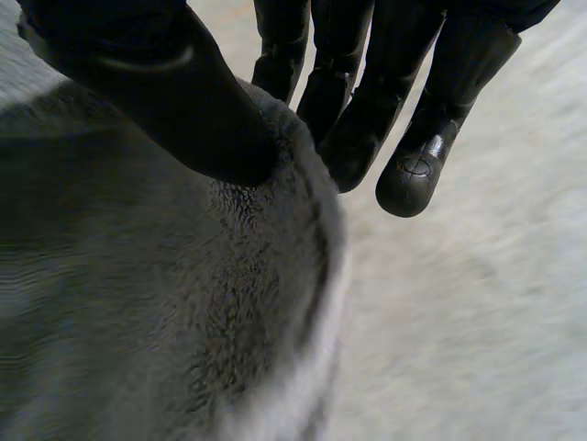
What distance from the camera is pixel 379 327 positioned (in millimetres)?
528

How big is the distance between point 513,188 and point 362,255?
25.7cm

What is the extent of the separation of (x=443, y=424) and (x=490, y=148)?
16.50 inches

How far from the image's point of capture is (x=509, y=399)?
1.572 ft

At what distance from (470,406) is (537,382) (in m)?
0.094

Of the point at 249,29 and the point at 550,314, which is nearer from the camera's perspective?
the point at 550,314

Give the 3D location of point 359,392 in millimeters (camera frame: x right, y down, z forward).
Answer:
(98, 247, 507)

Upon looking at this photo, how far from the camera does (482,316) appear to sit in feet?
1.686

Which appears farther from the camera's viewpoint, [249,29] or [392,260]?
[249,29]

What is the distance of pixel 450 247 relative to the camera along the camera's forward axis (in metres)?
0.546

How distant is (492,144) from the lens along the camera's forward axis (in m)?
0.581

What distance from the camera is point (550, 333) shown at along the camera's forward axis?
0.495m

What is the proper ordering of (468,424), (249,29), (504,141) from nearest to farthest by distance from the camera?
1. (468,424)
2. (504,141)
3. (249,29)

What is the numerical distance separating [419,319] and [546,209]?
256 millimetres

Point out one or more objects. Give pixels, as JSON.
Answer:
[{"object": "towel", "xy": [166, 302]}]

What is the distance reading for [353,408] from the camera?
0.502 meters

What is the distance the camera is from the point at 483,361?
19.54 inches

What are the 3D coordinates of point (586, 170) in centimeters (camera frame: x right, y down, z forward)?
(45.6, -7.2, 55.1)
